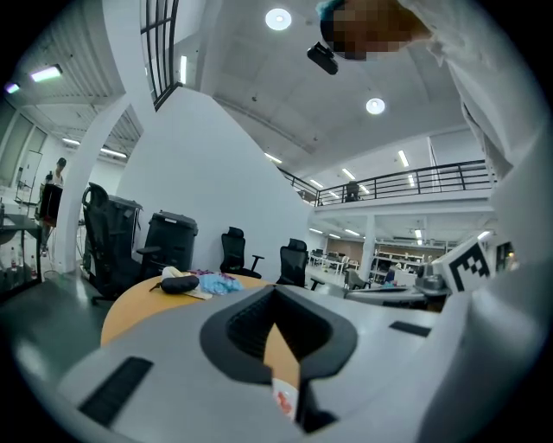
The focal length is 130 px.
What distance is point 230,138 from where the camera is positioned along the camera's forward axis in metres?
2.197

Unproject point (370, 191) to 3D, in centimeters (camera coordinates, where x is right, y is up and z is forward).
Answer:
(301.5, 94.7, 356.9)

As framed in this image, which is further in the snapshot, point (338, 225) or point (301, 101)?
point (338, 225)

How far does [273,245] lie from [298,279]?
1.176 meters

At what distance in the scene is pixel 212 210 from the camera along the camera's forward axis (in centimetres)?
206.7

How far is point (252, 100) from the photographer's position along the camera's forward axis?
3.612m

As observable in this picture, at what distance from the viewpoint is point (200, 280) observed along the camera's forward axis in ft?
1.888

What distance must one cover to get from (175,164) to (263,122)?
4.010 m

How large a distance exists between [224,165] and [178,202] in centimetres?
101.4

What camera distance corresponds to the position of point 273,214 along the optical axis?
288.7 cm

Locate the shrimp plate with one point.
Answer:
(284, 399)

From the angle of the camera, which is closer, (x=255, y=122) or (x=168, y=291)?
(x=168, y=291)

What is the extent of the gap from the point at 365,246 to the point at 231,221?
3438 millimetres

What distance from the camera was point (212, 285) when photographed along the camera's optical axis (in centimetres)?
55.6

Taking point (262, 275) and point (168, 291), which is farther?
point (262, 275)

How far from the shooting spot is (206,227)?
2011 mm

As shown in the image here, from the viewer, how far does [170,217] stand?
3.919ft

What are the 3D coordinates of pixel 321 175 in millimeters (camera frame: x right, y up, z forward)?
(2066, 2065, 5463)
